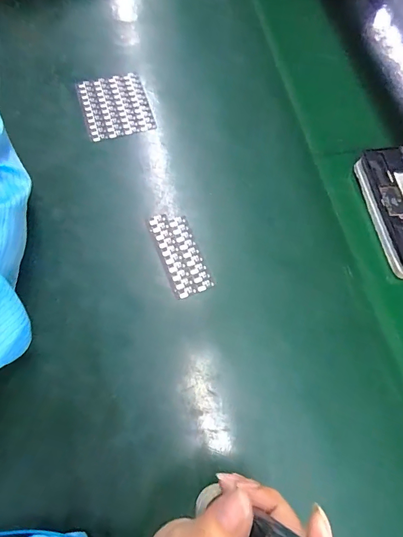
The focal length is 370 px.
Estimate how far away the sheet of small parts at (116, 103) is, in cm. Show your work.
Endpoints: (82, 114), (148, 99)
Physical size ≈ 8.4 cm
Size in pixels = √((148 - 82)² + (114 - 99)²) = 68 px
Depth = focal length × physical size / size in pixels = 370 × 8.4 / 68 = 45.7 cm
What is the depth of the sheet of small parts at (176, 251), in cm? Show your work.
Endpoints: (163, 213), (196, 294)
Physical size ≈ 9.3 cm
Size in pixels = √((196 - 163)² + (294 - 213)²) = 87 px
Depth = focal length × physical size / size in pixels = 370 × 9.3 / 87 = 39.6 cm
